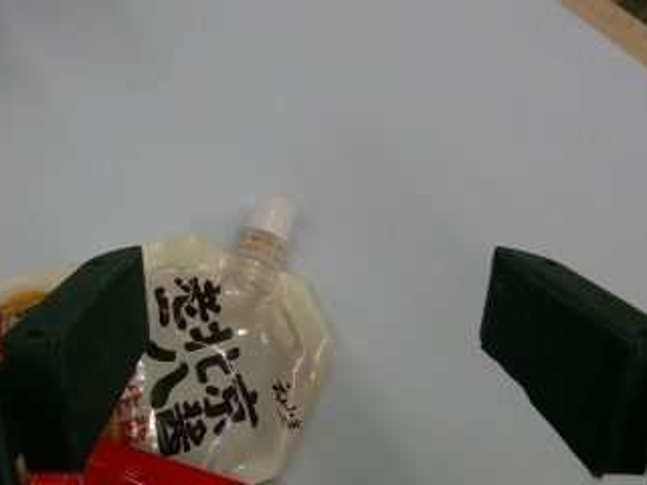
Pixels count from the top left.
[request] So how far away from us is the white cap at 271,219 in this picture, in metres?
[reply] about 0.171 m
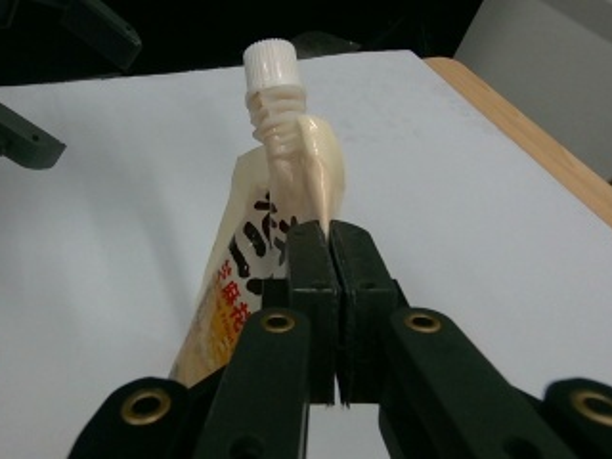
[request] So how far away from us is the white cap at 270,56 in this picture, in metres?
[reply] about 0.127 m
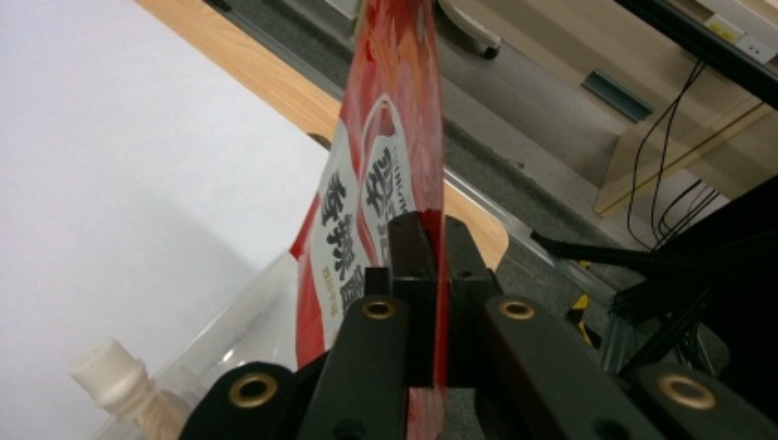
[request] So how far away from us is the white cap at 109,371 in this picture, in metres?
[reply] about 0.141 m
